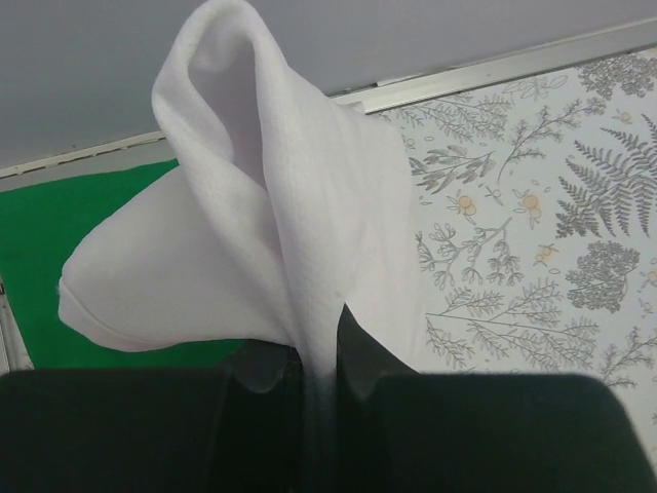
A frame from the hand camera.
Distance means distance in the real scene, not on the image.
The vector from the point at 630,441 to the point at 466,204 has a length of 32 cm.
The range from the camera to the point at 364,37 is 28 cm.
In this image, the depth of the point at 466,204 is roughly 33 cm.
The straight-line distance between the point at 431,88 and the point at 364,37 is 10 cm.
